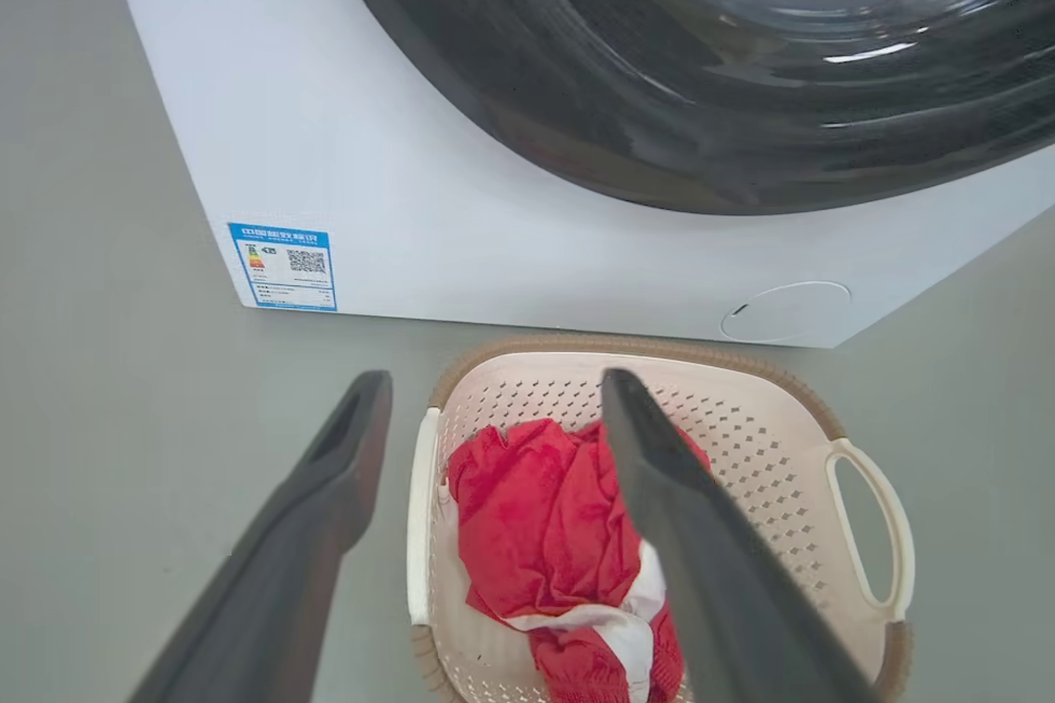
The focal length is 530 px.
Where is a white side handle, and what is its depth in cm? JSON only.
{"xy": [423, 464], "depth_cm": 31.8}
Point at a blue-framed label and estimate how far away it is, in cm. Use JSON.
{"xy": [284, 254], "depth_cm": 43.9}
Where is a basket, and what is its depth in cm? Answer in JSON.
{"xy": [758, 421], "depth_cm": 42.3}
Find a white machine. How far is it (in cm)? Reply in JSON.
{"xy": [380, 213], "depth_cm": 39.3}
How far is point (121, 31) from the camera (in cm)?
68.4
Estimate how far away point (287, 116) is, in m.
0.316
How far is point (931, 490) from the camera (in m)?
0.570
